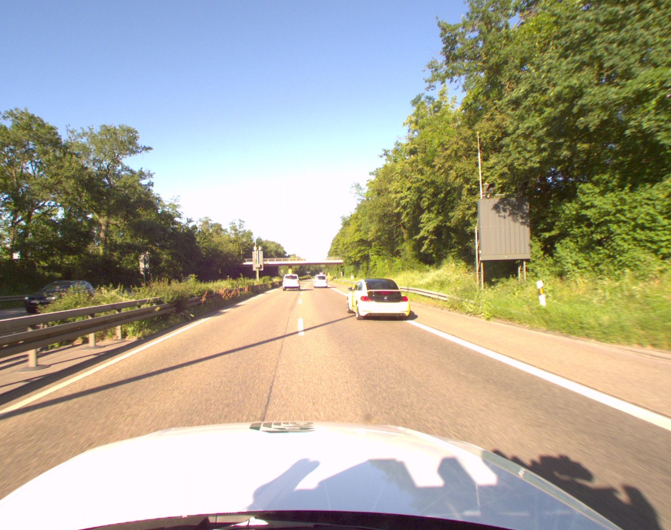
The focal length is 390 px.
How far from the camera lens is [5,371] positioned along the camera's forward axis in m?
5.96

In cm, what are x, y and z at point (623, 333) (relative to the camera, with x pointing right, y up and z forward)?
(610, -148, 952)

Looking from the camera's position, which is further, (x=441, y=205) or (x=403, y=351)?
(x=441, y=205)

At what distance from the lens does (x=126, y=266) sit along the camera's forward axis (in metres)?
42.7

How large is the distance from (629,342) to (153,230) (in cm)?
4114

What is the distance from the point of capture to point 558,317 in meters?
11.3

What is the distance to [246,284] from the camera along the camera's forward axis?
3251 cm

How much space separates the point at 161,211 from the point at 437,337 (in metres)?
55.9

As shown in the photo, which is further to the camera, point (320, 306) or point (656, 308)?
point (320, 306)

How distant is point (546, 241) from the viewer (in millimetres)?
19643

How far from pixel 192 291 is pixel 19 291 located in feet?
69.6

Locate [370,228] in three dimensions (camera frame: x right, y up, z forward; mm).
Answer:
(3848, 4440, 49084)

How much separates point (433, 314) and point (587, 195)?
6550mm

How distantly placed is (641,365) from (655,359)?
0.98m

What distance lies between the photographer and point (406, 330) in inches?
452

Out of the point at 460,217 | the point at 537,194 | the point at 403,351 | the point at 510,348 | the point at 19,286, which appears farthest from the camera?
the point at 19,286

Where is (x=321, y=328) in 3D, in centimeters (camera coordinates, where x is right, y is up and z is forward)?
(-51, -183, 1140)

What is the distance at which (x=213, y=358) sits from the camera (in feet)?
22.8

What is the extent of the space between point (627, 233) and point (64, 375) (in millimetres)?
15670

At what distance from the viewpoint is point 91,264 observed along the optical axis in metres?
36.8

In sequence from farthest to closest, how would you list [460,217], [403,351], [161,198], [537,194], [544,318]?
[161,198], [537,194], [460,217], [544,318], [403,351]

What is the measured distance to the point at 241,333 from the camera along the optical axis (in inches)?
399

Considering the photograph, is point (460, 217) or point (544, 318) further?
point (460, 217)
